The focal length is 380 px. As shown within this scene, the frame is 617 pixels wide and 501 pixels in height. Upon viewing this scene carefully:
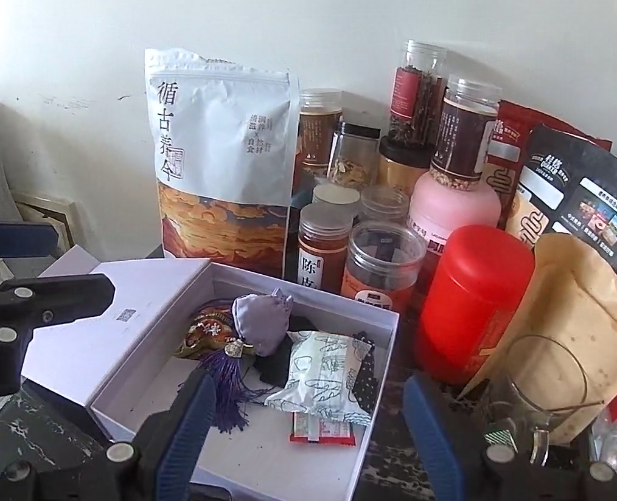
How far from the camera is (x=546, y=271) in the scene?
0.274 meters

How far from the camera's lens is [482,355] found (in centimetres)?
33.5

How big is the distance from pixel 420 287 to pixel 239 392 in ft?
0.787

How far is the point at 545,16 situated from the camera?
0.340m

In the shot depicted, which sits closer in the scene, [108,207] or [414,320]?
[414,320]

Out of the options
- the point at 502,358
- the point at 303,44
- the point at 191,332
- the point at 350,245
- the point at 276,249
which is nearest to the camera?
the point at 502,358

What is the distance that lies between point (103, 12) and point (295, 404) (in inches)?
29.33

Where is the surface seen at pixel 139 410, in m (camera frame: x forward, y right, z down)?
(0.314, -0.166, 0.153)

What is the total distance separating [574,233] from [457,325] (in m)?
0.150

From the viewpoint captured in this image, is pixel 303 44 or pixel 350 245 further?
pixel 303 44

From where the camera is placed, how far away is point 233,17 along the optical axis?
483 mm

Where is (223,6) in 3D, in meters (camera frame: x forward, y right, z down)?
(0.477, -0.130, -0.379)

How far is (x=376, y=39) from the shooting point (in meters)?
0.442

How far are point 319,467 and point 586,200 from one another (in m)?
0.350

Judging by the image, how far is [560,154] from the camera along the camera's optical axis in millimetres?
328

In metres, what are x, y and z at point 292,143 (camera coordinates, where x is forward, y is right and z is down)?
(0.355, -0.016, -0.105)

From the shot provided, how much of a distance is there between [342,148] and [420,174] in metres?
0.105

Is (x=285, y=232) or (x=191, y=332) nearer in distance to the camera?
(x=191, y=332)

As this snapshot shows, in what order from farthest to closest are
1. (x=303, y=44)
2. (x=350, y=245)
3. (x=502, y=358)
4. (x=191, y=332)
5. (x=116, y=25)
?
(x=116, y=25) → (x=303, y=44) → (x=350, y=245) → (x=191, y=332) → (x=502, y=358)

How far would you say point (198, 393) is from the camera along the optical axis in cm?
10.0

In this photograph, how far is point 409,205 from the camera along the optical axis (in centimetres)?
43.6

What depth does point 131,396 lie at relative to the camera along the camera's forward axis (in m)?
0.309

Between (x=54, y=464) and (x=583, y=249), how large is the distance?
52.7cm
